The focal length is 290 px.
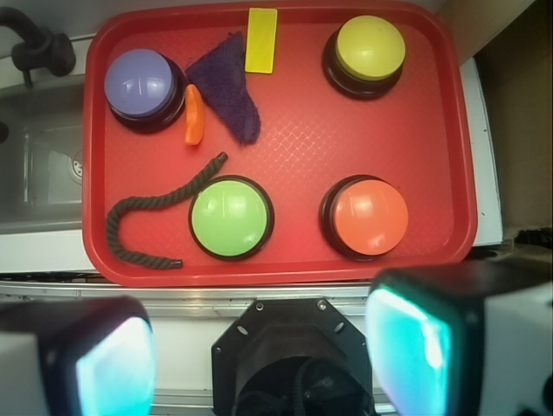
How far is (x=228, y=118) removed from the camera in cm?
29.7

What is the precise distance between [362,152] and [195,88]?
0.185 m

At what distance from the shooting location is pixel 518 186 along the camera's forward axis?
0.933 feet

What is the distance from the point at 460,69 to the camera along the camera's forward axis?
1.023 ft

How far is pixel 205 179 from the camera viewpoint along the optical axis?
292 millimetres

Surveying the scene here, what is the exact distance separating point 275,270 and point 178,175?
0.459 ft

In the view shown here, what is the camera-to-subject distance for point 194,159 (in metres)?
0.298

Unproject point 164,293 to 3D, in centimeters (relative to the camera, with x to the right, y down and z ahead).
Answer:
(-10.0, 8.2, 28.8)

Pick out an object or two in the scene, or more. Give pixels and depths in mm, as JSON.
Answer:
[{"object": "orange slice", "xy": [195, 117], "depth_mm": 285}]

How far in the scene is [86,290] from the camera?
0.290 metres

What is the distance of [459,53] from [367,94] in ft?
0.404

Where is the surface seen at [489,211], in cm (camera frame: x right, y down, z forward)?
(25.0, -0.1, 29.9)

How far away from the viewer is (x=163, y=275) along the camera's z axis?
28.2 cm

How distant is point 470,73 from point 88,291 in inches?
19.38

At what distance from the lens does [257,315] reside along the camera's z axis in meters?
0.266
